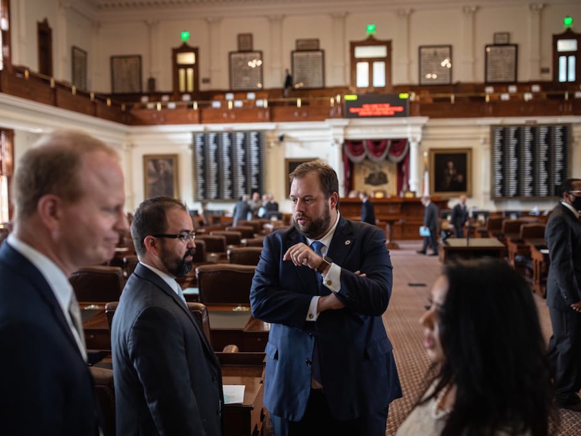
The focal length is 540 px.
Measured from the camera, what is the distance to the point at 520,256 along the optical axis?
9906 mm

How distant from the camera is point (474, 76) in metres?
22.1

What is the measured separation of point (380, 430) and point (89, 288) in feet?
9.86

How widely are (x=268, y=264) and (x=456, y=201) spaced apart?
60.6 ft

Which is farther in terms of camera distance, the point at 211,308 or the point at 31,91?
the point at 31,91

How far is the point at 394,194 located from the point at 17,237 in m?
19.5

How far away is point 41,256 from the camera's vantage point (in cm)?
109

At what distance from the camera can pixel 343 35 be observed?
2238cm

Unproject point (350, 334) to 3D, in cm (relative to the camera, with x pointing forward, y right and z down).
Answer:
(220, 24, 47)

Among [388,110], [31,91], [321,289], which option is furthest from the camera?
[388,110]

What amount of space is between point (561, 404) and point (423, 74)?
65.3 feet

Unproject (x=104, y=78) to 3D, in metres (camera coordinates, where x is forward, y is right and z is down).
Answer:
(23.06, -8.02, -5.99)

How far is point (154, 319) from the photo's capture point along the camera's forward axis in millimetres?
1658

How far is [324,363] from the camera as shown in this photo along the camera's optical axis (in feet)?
7.05

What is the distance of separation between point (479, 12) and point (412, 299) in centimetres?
1771

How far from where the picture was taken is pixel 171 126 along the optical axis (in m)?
19.4

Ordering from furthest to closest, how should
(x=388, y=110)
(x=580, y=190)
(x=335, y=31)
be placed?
(x=335, y=31)
(x=388, y=110)
(x=580, y=190)

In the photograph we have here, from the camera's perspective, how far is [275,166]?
19789 mm

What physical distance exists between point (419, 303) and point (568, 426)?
4272 millimetres

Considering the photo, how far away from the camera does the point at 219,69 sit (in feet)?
74.5

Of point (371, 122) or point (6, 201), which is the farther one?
point (371, 122)

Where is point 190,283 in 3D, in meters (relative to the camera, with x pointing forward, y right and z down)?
(5.47, -1.02, 0.67)

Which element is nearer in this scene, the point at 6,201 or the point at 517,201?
the point at 6,201
